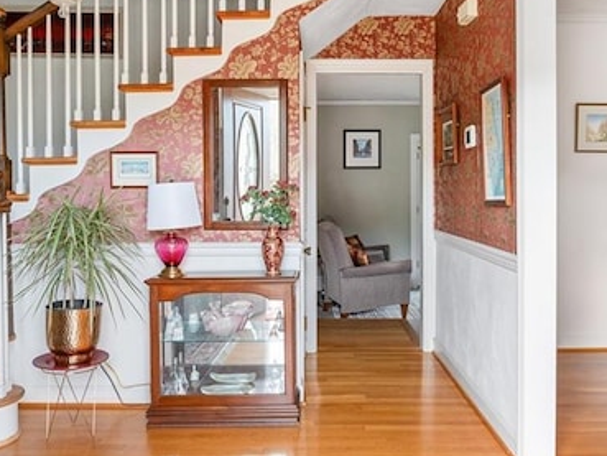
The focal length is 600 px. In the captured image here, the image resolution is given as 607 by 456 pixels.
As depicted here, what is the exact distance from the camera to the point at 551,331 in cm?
259

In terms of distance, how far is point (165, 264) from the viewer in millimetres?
3307

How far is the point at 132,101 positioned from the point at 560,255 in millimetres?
3264

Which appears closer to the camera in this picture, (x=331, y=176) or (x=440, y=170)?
(x=440, y=170)

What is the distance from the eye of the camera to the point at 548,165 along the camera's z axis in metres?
2.53

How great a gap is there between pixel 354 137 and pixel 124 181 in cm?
450

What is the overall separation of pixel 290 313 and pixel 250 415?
0.56 metres

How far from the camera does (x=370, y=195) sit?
754 cm

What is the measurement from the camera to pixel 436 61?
4.34 meters

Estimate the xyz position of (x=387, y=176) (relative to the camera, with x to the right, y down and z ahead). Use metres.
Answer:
(1.07, -0.66, 7.53)

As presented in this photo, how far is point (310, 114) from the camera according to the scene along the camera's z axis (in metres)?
4.36

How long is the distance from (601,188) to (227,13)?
308 cm

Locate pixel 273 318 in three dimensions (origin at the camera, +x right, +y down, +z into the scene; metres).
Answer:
(-0.16, 0.49, 3.26)

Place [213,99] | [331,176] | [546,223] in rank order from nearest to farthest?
[546,223], [213,99], [331,176]

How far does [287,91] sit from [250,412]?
177 cm

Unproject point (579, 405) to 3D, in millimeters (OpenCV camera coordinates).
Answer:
(1575, 1007, 3407)

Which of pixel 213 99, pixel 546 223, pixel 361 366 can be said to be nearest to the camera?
pixel 546 223

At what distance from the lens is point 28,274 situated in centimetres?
344

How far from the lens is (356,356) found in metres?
4.47

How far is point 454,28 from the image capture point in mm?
3738

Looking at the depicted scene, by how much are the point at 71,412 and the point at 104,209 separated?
1.16 metres

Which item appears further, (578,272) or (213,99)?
(578,272)

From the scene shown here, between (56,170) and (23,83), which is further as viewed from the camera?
(23,83)
